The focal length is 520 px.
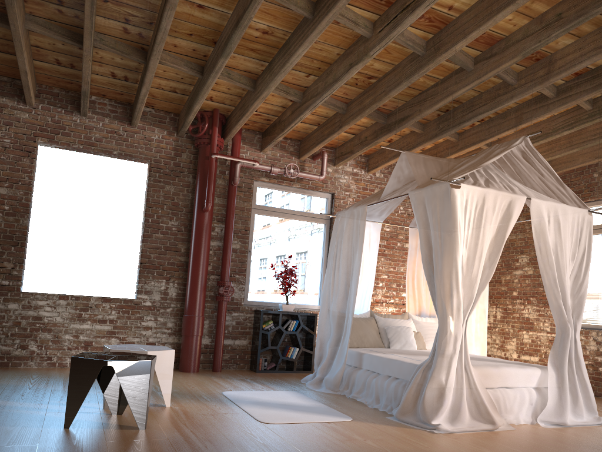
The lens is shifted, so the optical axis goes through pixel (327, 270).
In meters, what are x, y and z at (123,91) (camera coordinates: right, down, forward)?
(-2.48, -2.18, 6.32)

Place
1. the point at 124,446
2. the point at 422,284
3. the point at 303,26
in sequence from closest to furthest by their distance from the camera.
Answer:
the point at 124,446 → the point at 303,26 → the point at 422,284

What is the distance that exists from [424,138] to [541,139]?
1461 mm

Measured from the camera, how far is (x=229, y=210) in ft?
22.8

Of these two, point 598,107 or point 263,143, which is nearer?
point 598,107

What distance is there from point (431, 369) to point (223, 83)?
399cm

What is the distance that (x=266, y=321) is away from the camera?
23.7 feet

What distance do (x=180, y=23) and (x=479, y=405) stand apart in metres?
4.39

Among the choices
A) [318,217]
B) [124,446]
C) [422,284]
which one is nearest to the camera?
[124,446]

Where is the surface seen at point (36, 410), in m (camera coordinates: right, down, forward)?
(-2.24, 1.08, 4.00)

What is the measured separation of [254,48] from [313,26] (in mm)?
1020

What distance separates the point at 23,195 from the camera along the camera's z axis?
20.1 ft

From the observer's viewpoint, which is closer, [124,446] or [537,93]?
[124,446]

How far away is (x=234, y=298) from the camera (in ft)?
23.6

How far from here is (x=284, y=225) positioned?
301 inches

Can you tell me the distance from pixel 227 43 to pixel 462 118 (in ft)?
9.67

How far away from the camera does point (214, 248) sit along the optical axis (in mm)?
7090

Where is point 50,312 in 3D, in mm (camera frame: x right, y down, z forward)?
(-3308, 494, 6207)

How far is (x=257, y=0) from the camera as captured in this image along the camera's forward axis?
4.02m

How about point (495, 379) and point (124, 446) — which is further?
point (495, 379)

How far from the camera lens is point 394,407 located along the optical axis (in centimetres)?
479

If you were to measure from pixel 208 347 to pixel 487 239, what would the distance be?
4.08m

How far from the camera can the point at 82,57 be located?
5.01 m
